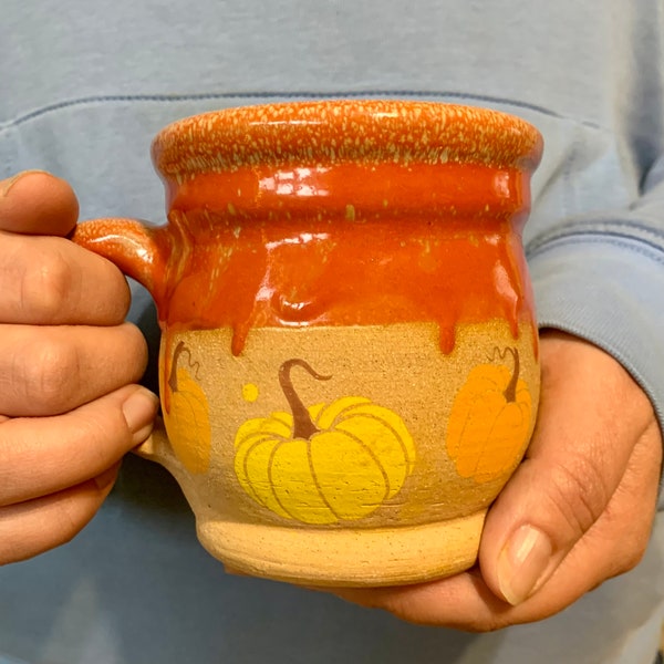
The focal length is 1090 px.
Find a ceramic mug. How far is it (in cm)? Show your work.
Location: (339, 330)
Opposite edges: (332, 101), (349, 582)
Span in pixels = sqrt((349 - 332)^2 + (582 - 101)^2) = 481 px
True span: about 10.3 cm
Depth = focal length * true span / span in pixels = 1090 * 10.3 / 481 = 23.3 cm
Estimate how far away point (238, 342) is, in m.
0.234
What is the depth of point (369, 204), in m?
0.227
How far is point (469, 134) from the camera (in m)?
0.226
